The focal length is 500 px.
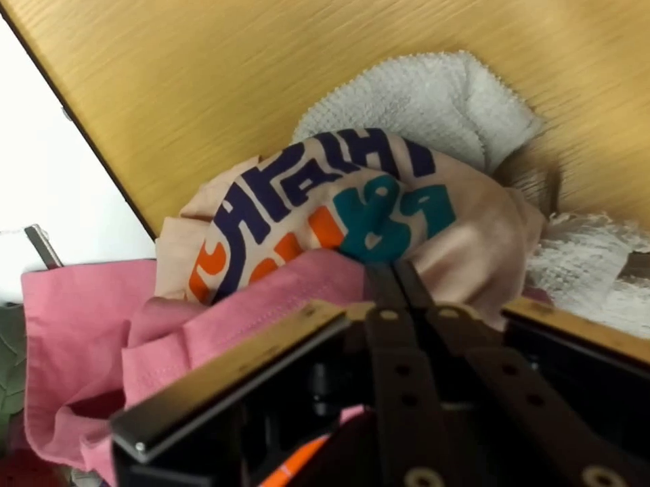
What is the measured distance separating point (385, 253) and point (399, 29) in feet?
0.448

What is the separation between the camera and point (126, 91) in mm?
295

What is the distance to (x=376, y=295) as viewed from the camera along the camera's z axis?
144mm

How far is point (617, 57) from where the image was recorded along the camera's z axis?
26.5cm

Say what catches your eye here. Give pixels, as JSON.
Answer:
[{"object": "t-shirt", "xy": [279, 291]}]

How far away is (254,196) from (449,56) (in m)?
0.124

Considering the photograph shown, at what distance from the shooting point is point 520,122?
269mm

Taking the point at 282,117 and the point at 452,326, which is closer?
the point at 452,326

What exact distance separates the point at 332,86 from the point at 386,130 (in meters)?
0.044

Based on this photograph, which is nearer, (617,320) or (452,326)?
(452,326)

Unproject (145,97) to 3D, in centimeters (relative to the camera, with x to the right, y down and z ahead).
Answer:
(-10.8, -8.8, 29.5)

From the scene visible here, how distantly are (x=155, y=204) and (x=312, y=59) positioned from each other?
13.7 cm

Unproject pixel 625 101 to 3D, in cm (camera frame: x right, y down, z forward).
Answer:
(16.1, -7.7, 27.2)

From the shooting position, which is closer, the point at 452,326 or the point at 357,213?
the point at 452,326

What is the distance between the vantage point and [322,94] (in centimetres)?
28.5

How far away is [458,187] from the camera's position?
0.749 feet

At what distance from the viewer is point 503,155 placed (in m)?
0.277

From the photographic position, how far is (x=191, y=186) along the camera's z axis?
315 mm
